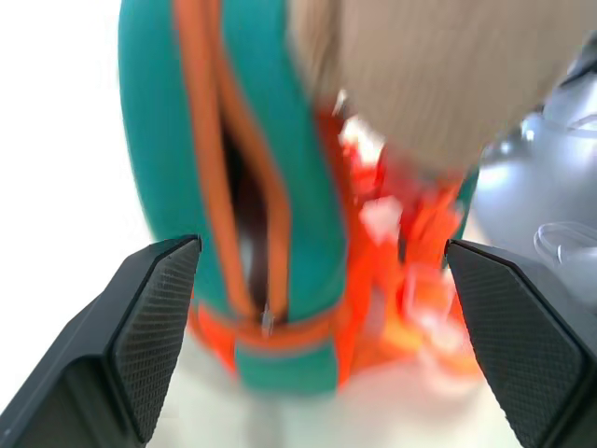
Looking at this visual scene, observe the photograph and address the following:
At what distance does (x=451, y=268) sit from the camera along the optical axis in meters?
0.103

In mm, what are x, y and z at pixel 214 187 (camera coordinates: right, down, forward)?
(-24, -11, 105)

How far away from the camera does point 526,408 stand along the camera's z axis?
0.226 ft

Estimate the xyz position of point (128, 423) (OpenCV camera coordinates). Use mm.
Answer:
(-31, 36, 65)

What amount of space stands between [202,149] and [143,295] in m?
0.044

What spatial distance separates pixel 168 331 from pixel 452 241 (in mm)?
78

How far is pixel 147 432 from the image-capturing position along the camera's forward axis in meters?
0.070

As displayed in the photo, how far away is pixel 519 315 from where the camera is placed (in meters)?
0.072

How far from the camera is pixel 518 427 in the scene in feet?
0.231

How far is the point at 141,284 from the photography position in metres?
0.068

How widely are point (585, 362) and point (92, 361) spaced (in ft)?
0.252

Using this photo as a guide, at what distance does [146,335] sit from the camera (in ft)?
0.222

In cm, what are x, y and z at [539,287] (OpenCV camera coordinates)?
(4.6, 1.2, 6.9)

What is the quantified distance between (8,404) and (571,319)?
0.293 ft

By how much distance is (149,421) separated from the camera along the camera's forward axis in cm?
7.1

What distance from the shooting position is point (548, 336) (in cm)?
6.4
